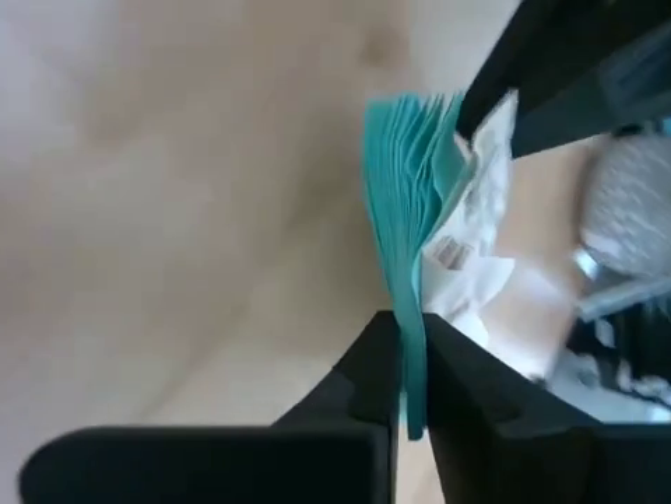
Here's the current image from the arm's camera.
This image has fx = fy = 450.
### Quick one: depth of the surface at (422, 154) in inches?
4.0

### Estimate how far the surface at (263, 238) lies from the surface at (201, 223) in the physical scene. Use inches.
0.7

### How far do you reckon the surface at (99, 198) is from the surface at (112, 118) in inches?
0.6

### Distance from camera: which is greater, the surface at (112, 118) or the surface at (263, 238)?
surface at (263, 238)

### Quick sanity check: the surface at (204, 249) more than 10 inches out from the camera? (Y/N)
N.

